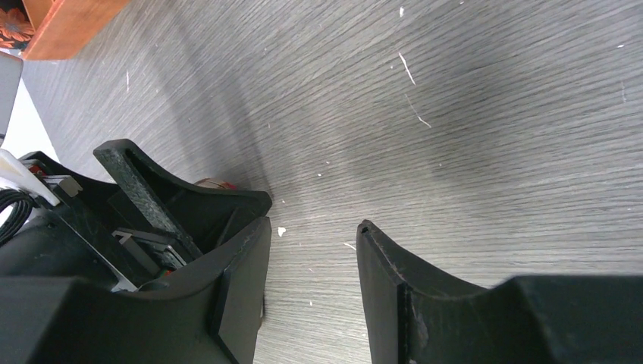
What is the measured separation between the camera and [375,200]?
0.190 meters

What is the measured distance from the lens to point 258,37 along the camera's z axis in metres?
0.207

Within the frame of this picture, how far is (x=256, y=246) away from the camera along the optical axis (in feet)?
0.379

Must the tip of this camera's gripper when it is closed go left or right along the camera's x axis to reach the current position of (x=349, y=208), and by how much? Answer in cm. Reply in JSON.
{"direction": "right", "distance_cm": 2.3}

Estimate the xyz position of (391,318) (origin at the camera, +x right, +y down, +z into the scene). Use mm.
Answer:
(18, 32, 78)

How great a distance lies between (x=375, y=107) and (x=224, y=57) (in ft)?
0.412

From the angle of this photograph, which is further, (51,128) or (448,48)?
(51,128)

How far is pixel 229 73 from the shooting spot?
0.236m

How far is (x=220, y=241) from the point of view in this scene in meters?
0.201

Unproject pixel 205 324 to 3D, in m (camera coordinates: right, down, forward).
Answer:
(-0.022, 0.027, 0.064)

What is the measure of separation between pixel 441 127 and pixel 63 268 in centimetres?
19.7

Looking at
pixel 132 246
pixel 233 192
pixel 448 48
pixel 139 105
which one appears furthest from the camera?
pixel 139 105

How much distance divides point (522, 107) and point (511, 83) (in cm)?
1.1

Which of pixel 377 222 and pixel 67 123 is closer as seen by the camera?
pixel 377 222

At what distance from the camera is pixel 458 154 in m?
0.152

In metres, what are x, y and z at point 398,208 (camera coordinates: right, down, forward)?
(0.045, 0.012, 0.182)

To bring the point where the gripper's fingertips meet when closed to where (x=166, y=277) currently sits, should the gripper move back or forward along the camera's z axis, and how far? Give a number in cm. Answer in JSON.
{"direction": "back", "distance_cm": 6.7}

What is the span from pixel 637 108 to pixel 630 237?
0.048m

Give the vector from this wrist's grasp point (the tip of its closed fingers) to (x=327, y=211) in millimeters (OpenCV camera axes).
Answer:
(10, -1, 68)

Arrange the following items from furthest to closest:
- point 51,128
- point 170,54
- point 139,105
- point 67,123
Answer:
point 51,128 → point 67,123 → point 139,105 → point 170,54

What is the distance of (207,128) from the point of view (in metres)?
0.276

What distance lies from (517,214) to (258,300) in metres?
0.116

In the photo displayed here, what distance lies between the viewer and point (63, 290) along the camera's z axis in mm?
34

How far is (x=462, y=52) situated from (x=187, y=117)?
0.233 meters

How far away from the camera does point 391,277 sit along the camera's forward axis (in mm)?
81

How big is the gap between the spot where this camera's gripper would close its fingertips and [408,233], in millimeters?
64
